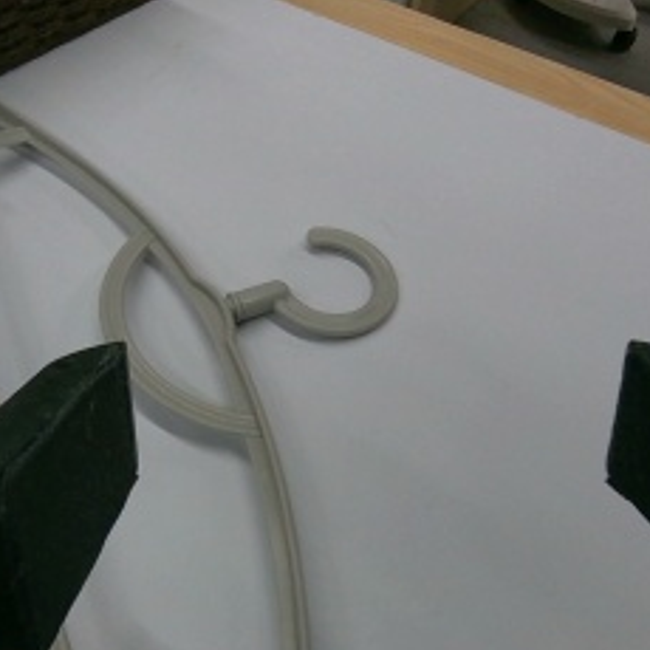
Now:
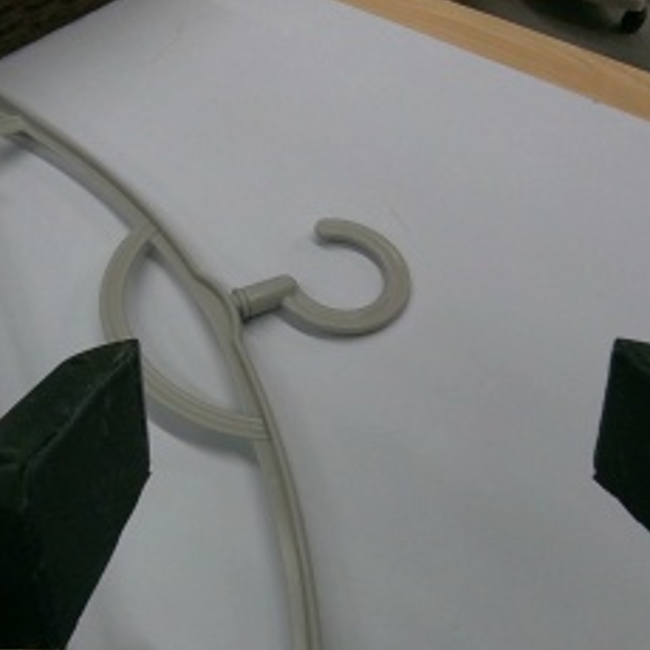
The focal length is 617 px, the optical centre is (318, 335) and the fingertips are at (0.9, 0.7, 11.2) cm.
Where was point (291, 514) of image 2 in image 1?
[281, 507]
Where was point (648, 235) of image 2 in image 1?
[633, 247]
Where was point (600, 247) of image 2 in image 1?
[587, 258]
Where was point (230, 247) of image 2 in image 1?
[225, 253]
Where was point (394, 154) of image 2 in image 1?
[384, 166]
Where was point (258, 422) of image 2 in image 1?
[250, 419]
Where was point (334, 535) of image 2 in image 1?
[323, 528]
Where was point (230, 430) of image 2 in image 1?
[223, 427]
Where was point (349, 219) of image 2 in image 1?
[339, 227]
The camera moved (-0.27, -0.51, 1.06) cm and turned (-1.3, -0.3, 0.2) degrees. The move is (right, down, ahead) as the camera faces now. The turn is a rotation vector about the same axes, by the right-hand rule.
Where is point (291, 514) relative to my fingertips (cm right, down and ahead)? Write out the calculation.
In image 1: (281, 507)
Lens distortion: small
With the camera's turn undone = (281, 507) rotated by (1.3, 0.3, -0.2) degrees = (285, 492)
Parallax in y = 492 - 514 = -22 px
Pixels from centre = 492 - 335 = 157 px
Depth = (focal length * move down - pixels from centre * move ahead) / parallax = (617 * (-0.51) - 157 * 1.06) / (-22) = (-314.67 - 166.42) / (-22) = -481.09 / (-22) = 21.9 cm
Right of the camera = (x - centre x) * depth / focal length = (291 - 318) * 21.9 / 617 = -1.0 cm
Down from the camera = (y - centre y) * depth / focal length = (514 - 335) * 21.9 / 617 = 6.4 cm
Offset = (right, down, depth) - fingertips = (-1.0, 6.4, 21.9) - (0.9, 0.7, 11.2) = (-1.9, 5.7, 10.7) cm
Between the fingers? no
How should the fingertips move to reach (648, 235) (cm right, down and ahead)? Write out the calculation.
In image 1: (633, 247)
Lens distortion: small, but there's too little parallax to triangulate reliably
Estimated depth ~ 30.6 cm
Right of the camera = (x - centre x) * depth / focal length = (648 - 318) * 30.6 / 617 = 16.4 cm
Down from the camera = (y - centre y) * depth / focal length = (235 - 335) * 30.6 / 617 = -5.0 cm
Offset = (right, down, depth) - fingertips = (16.4, -5.0, 30.6) - (0.9, 0.7, 11.2) = (15.5, -5.7, 19.4) cm
Between the fingers? no
